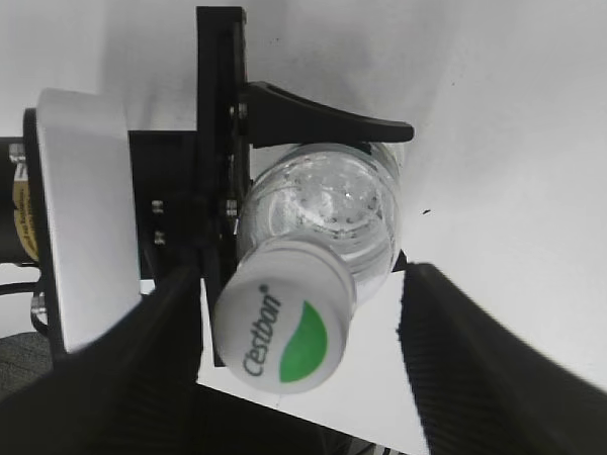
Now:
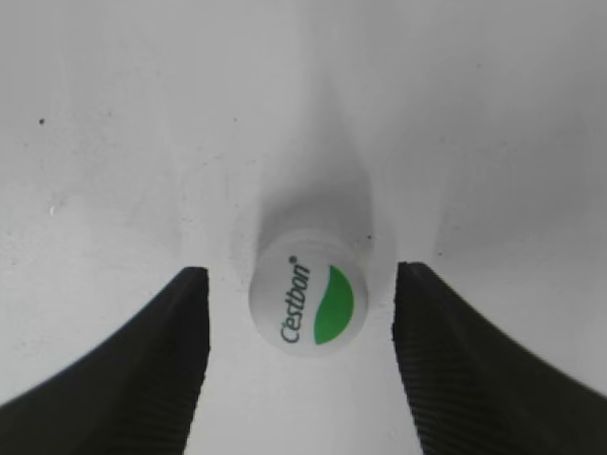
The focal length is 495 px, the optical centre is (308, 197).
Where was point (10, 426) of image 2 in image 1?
on the gripper
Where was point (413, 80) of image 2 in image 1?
out of view
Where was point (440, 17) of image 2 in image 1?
out of view
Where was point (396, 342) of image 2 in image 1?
on the gripper
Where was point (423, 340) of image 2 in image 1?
on the gripper
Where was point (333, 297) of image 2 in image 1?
out of view
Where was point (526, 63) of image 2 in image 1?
out of view
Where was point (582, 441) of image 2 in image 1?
on the gripper
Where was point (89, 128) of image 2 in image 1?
out of view
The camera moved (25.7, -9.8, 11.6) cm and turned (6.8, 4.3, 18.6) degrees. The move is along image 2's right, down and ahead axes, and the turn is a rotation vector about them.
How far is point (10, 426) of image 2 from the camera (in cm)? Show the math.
Match in image 1: it moves with the camera, so can't triangulate
Depth ≈ 6.2 cm
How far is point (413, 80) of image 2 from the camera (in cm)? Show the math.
Match in image 1: out of view, so can't triangulate
Depth ≈ 11.9 cm
